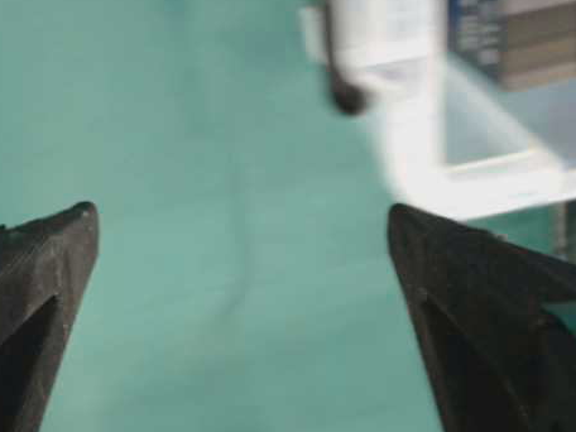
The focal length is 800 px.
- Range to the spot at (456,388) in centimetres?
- 13.3 cm
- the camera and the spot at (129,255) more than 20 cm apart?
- Yes
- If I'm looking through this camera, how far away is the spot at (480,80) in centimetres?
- 32.5 cm
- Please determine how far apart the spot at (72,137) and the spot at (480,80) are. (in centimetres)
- 20.2 cm
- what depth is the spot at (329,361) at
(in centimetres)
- 50.2 cm
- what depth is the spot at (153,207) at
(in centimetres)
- 43.0 cm
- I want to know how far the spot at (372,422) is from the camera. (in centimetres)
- 53.1 cm
